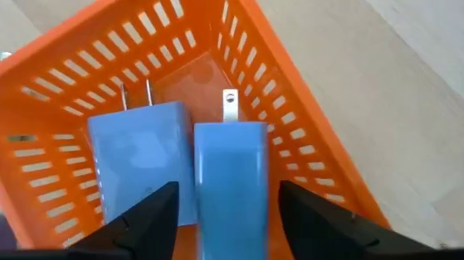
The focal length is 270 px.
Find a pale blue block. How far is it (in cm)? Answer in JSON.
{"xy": [230, 142], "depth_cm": 9.4}
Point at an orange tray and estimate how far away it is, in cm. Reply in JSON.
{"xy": [201, 45], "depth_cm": 13.8}
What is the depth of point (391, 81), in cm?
13.8
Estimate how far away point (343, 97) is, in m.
0.140
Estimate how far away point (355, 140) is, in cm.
13.9
